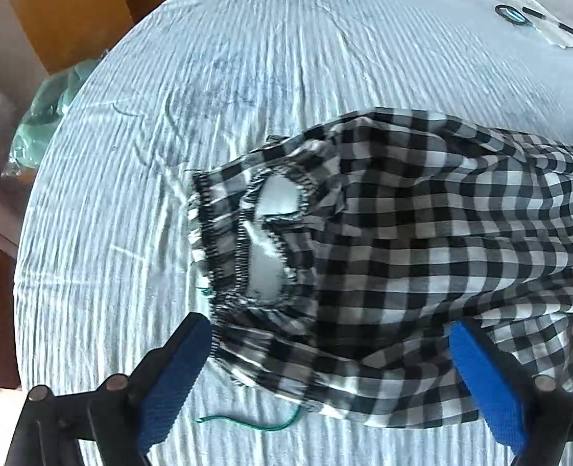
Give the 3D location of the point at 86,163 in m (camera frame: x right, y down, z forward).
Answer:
(-0.205, -0.067, 0.267)

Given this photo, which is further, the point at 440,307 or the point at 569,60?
the point at 569,60

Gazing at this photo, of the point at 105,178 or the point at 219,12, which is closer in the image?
the point at 105,178

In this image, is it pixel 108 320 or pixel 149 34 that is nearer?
pixel 108 320

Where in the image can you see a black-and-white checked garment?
(430, 253)

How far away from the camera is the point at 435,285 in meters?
0.174

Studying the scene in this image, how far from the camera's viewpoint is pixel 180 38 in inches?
13.58

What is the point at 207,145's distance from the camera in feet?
0.864

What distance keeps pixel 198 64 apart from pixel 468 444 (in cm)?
44.0

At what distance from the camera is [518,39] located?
33.8 centimetres

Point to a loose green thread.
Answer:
(251, 425)

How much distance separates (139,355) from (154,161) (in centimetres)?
16.3

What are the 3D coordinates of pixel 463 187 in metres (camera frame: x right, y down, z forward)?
(0.127, -0.033, 0.201)

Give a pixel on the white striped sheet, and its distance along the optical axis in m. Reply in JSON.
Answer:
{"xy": [225, 53], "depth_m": 0.321}

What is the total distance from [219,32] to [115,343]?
0.369 metres

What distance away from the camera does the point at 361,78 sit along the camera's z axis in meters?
0.292

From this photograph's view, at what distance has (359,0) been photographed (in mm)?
374

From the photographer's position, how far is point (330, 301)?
18.2cm

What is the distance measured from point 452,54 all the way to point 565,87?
0.209 m

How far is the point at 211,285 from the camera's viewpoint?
0.166 m
